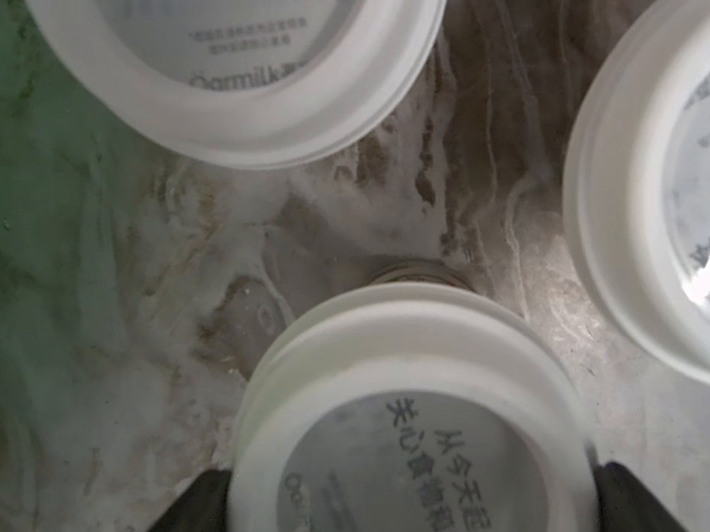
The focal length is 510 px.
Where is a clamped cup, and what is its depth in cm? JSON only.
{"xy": [409, 484], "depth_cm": 9.5}
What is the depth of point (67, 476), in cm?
17.9
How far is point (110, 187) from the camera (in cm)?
16.4
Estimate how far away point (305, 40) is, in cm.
8.6
